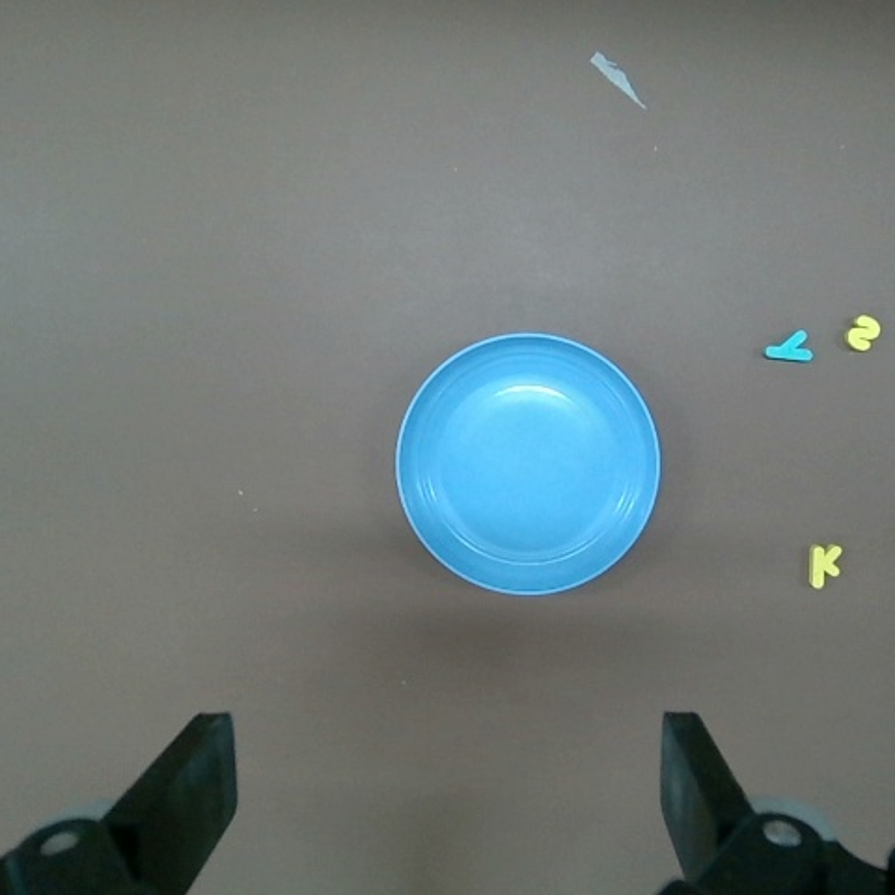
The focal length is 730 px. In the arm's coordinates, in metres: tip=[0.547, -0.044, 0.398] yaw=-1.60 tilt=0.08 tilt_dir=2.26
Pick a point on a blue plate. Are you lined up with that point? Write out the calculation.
Blue plate: at (530, 448)
Spot straight below the gripper: (513, 464)
Offset right in the image ≈ 0.014 m
Offset up in the image ≈ 0.012 m
Image right, in the arm's axes = (cos(yaw), sin(yaw)) = (cos(-1.60), sin(-1.60)) = (-0.029, -1.000)
Image up, in the arm's axes = (-sin(yaw), cos(yaw)) = (1.000, -0.029)
Move = offset right · image right + offset up · image up = 0.014 · (-0.029, -1.000) + 0.012 · (1.000, -0.029) = (0.012, -0.014) m
New position = tip + move = (0.547, -0.044) + (0.012, -0.014) = (0.559, -0.058) m
Length of the move = √(0.012² + (-0.014)²) = 0.018 m
Lined up (within 0.02 m)? 0.018 < 0.02, so yes
